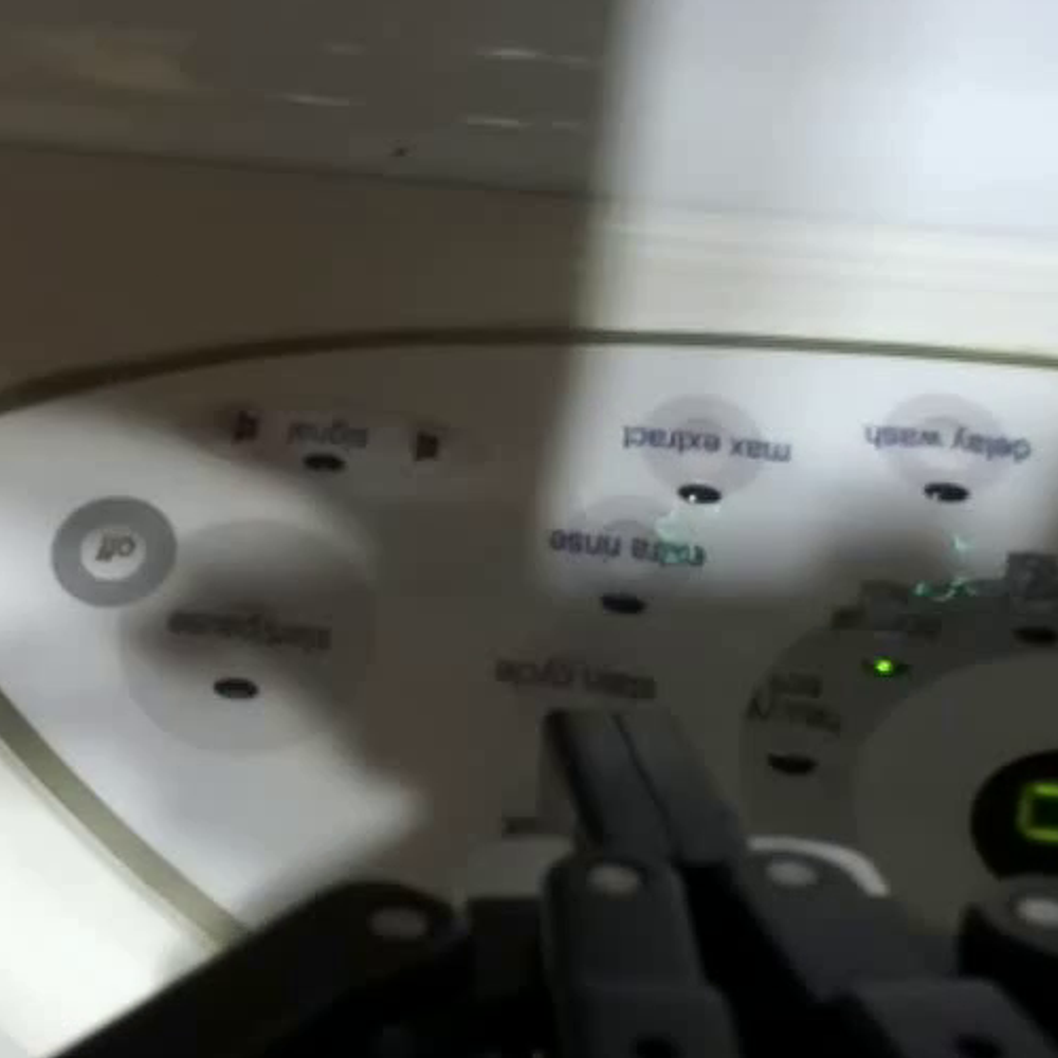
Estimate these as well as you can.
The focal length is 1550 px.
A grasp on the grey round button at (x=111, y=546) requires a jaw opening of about 1.9 cm.
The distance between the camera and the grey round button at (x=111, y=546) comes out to 23.4 cm.
